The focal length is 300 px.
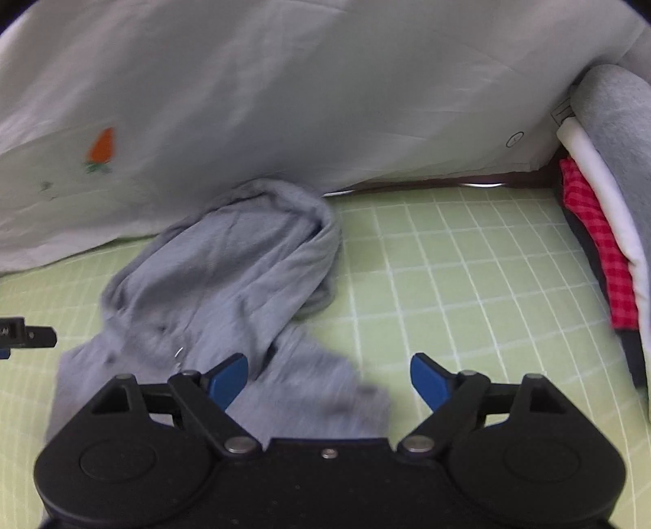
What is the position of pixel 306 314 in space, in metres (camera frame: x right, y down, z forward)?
(-0.023, 0.025, 0.254)

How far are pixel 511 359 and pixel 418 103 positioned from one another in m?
0.23

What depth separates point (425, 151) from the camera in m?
0.27

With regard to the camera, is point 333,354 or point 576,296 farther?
point 576,296

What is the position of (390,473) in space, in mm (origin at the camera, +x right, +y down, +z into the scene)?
(11, 36, 49)

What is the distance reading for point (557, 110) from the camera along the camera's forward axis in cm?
21.8

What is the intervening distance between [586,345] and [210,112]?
39.3cm

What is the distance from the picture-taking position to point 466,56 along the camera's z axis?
17.6cm

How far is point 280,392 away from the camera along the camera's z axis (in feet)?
0.64

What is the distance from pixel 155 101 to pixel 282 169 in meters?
0.14

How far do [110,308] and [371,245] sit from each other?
265 mm

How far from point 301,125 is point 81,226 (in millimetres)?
331

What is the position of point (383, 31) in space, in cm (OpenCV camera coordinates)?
(3.6, -18.3, 16.3)

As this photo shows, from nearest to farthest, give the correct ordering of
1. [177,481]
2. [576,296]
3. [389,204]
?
[177,481] < [576,296] < [389,204]

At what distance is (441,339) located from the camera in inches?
9.02

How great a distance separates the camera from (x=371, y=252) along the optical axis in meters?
0.29

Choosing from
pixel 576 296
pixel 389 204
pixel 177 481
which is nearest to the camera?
pixel 177 481

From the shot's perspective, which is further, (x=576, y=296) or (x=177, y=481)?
(x=576, y=296)

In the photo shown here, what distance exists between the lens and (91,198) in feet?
0.88

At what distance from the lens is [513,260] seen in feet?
0.89

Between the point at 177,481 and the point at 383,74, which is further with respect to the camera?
the point at 383,74

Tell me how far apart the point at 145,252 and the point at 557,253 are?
461mm

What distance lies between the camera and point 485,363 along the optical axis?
21.2 centimetres
